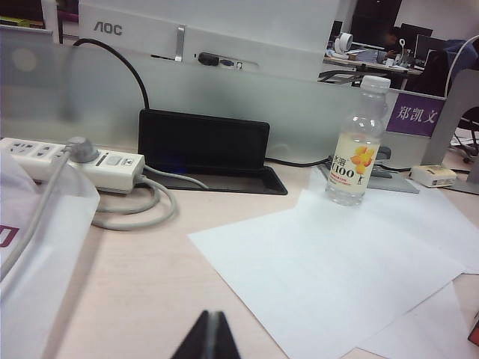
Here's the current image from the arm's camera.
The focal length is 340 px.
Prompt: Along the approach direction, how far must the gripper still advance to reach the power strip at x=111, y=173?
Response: 33.7 cm.

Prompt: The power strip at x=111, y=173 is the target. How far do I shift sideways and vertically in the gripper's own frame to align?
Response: Left: 17.4 cm, then down: 13.4 cm.

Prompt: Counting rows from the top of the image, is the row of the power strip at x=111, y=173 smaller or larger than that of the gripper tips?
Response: Smaller.

